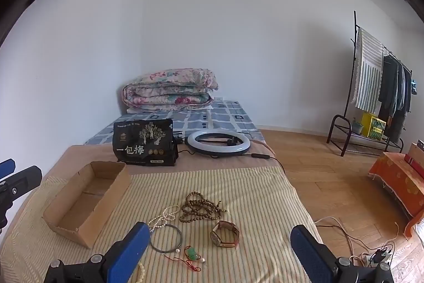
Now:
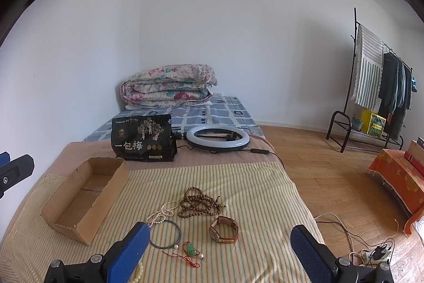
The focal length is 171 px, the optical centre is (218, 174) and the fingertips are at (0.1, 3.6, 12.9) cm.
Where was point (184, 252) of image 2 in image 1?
[185, 256]
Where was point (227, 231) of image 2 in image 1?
[228, 235]
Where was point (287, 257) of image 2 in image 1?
[287, 261]
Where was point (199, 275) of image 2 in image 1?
[201, 279]
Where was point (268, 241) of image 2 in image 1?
[269, 246]
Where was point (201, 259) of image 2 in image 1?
[203, 263]
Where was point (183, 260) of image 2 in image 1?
[184, 264]
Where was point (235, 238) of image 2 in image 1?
[236, 242]
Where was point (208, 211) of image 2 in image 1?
[209, 215]
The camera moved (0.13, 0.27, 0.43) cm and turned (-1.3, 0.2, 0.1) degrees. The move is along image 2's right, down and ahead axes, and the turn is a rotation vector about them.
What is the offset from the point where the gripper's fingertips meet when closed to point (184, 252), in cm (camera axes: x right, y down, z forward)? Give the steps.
Same point in image 1: (185, 256)
Lens distortion: too large to triangulate
Depth ≈ 29.6 cm
Right of the camera ≈ -6.6 cm
Down from the camera ≈ 14.9 cm
From the fingertips = (right, down, depth) - fingertips = (-6.6, 14.9, 29.6) - (0.1, 3.6, 12.9) = (-6.7, 11.3, 16.7) cm
Between the fingers? no
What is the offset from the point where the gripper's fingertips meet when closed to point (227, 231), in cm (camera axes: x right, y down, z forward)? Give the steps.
Same point in image 1: (228, 235)
Lens distortion: small
With the camera's turn undone = (228, 235) rotated by (1.3, -0.2, -0.1) degrees = (227, 231)
Parallax in x = 227 - 227 = 0 px, too small to triangulate
Depth ≈ 34.2 cm
Right of the camera ≈ 1.9 cm
Down from the camera ≈ 11.9 cm
From the fingertips = (right, down, depth) - fingertips = (1.9, 11.9, 34.2) - (0.1, 3.6, 12.9) = (1.8, 8.3, 21.3) cm
Between the fingers? no
